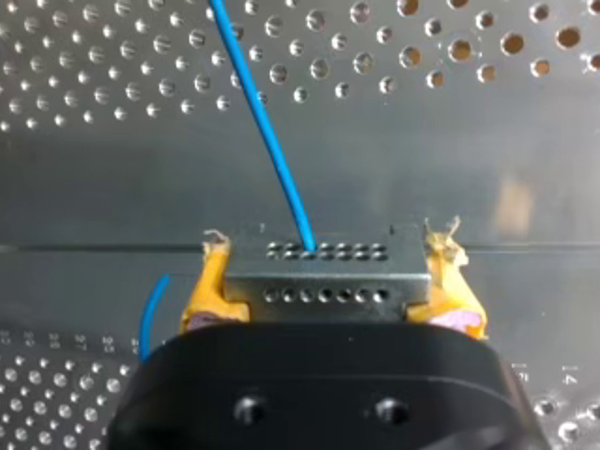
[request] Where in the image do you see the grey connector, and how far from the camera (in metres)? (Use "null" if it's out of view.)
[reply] column 323, row 272, 0.12 metres
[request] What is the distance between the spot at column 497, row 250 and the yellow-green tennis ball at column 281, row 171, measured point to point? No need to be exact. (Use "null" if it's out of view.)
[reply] null
